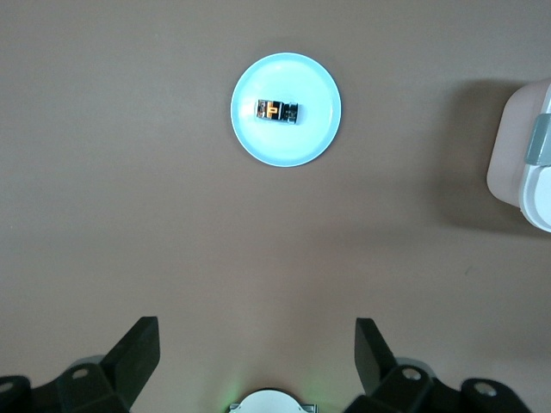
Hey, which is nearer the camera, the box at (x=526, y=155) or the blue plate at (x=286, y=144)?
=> The box
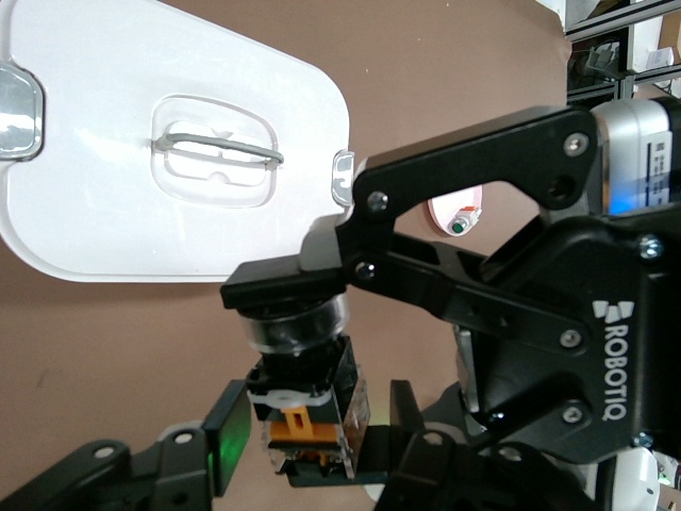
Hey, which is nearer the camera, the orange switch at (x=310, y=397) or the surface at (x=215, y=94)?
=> The orange switch at (x=310, y=397)
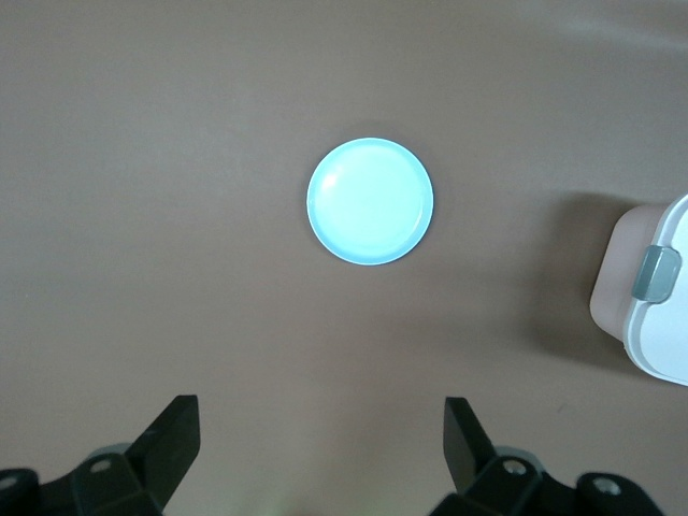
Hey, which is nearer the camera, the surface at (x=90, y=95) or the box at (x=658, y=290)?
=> The box at (x=658, y=290)
